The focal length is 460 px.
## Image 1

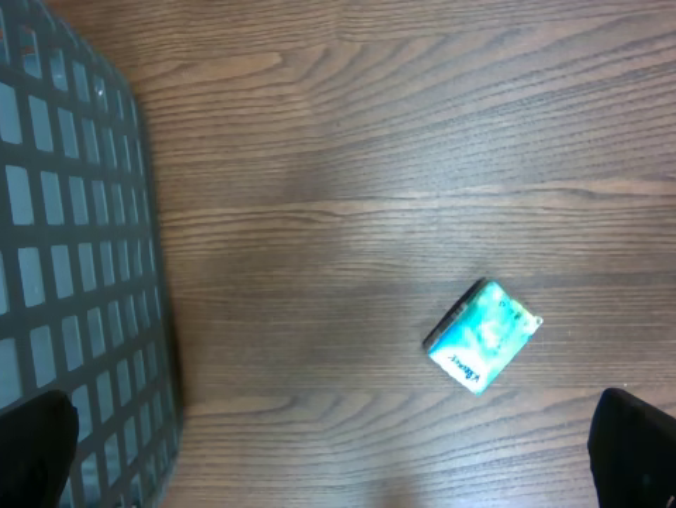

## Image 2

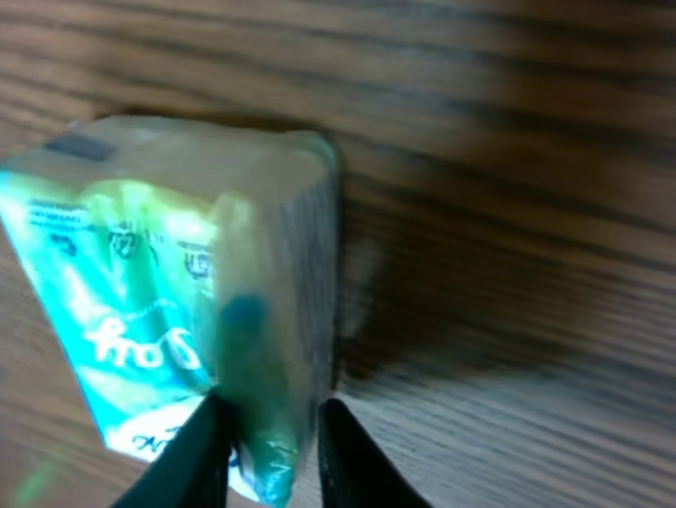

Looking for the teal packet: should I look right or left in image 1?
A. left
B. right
B

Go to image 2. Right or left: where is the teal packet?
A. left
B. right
A

